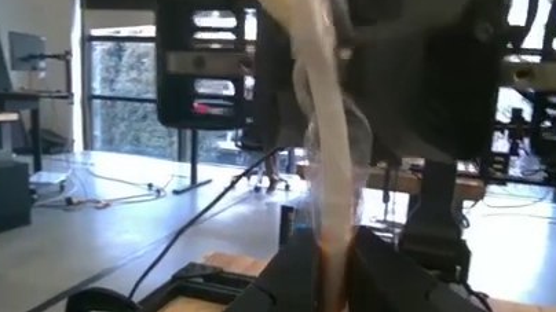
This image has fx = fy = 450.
The Euclidean distance from the surface at (70, 257) to the surface at (136, 150) measures 2.51 m.
The camera's distance to the surface at (94, 3) comes out to 5.15 m.
Between the surface at (322, 209) and the surface at (143, 79), the distance is 5.33 m.
